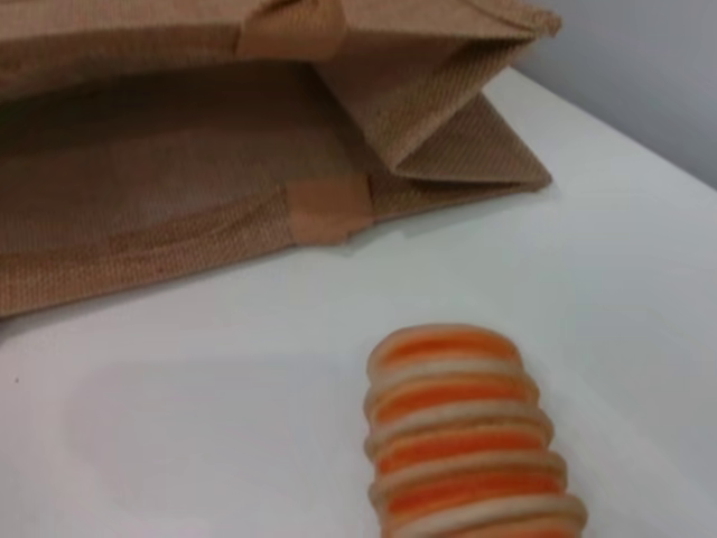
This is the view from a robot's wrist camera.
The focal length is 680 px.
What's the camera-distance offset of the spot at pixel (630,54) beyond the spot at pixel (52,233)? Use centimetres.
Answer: 5.4 cm
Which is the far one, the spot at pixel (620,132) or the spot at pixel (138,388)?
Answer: the spot at pixel (620,132)
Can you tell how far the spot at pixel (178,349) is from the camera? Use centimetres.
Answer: 27.1 cm
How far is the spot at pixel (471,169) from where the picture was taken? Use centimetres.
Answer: 31.8 cm
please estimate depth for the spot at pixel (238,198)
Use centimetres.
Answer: 31.7 cm
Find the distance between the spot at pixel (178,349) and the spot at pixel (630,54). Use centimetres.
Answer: 27.1 cm
